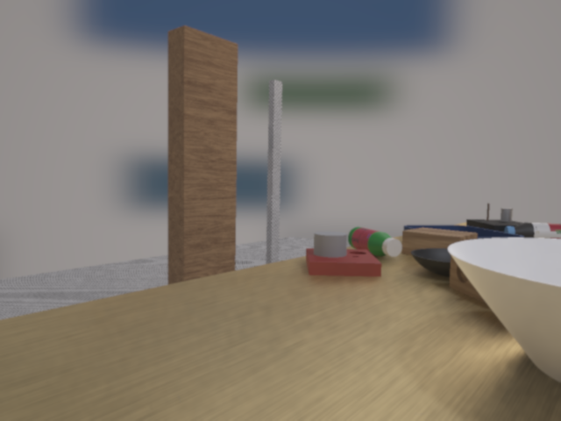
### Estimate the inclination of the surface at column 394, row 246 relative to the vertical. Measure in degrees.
0

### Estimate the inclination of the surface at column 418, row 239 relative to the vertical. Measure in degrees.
0

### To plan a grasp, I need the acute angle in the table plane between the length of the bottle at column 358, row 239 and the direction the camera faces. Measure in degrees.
20

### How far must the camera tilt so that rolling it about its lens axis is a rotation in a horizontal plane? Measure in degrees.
86

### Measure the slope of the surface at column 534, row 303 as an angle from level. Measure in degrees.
53

